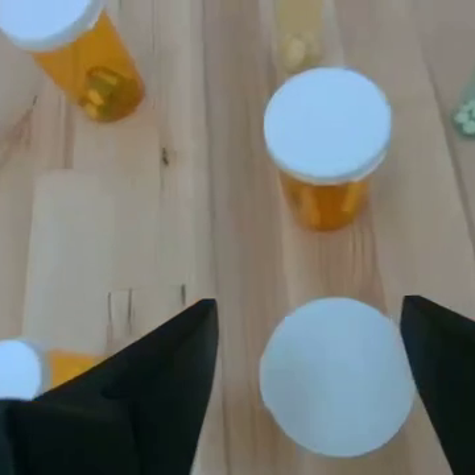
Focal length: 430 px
From the hand's current position, the white-capped amber medicine bottle at x=330, y=114 is to the right.
In the camera picture, the jaws need to travel toward the white-capped amber medicine bottle at x=330, y=114 by going up.
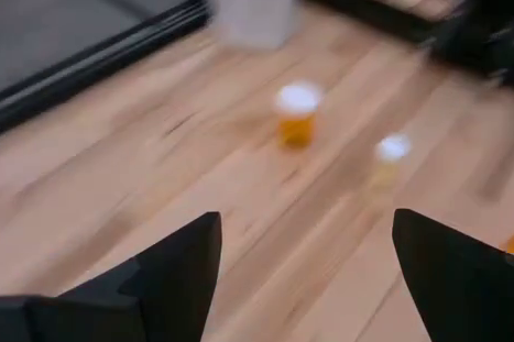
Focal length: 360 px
From the hand's current position, the white cap at x=393, y=149 is to the right.
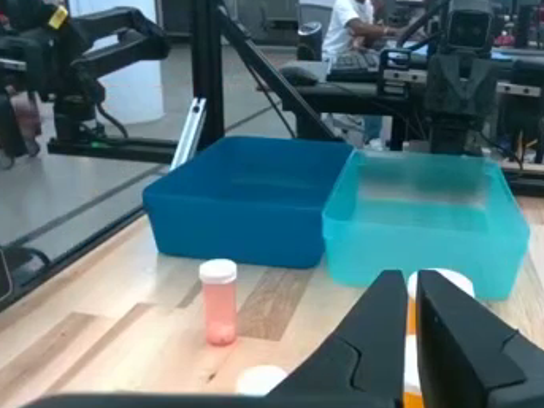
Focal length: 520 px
From the hand's current position, the bottle at x=216, y=272 is to the left.
